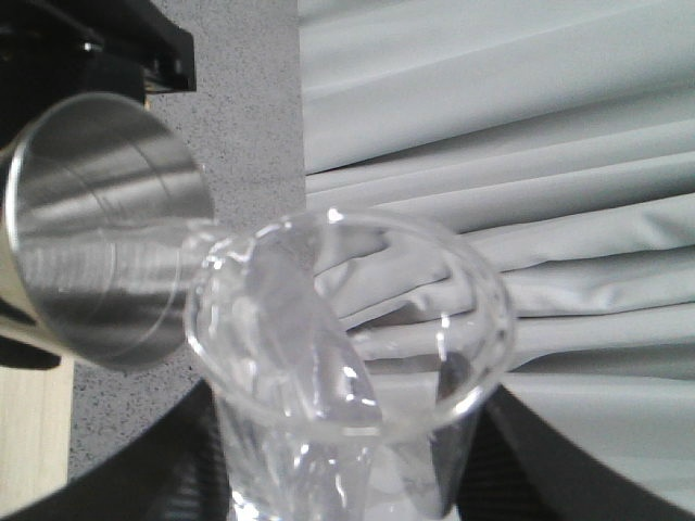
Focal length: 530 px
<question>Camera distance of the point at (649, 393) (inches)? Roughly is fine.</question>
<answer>About 18 inches.</answer>
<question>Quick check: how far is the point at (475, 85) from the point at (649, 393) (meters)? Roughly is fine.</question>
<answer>About 0.34 meters.</answer>
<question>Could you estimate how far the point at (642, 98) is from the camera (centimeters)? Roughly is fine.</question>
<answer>About 53 centimeters.</answer>
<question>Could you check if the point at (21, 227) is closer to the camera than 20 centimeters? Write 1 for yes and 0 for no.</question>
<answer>1</answer>
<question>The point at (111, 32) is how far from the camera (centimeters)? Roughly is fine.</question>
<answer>About 12 centimeters.</answer>
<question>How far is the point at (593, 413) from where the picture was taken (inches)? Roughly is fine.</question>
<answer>About 19 inches.</answer>
